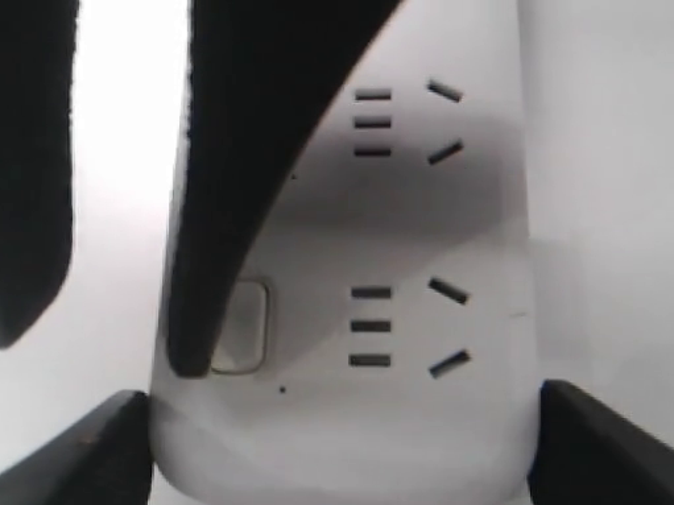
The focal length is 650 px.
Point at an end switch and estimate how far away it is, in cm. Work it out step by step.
Location: (248, 326)
Edge pixels: (234, 373), (258, 280)
Size in pixels = √((258 − 234)² + (373 − 280)²) = 96 px
Actual size ≈ 1.7 cm
Depth = focal length × actual size / size in pixels = 650 × 1.7 / 96 = 11.5 cm
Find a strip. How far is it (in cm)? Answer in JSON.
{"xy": [351, 437], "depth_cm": 11.0}
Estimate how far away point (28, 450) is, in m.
0.146
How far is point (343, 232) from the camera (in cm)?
12.0
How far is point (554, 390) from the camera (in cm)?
11.0
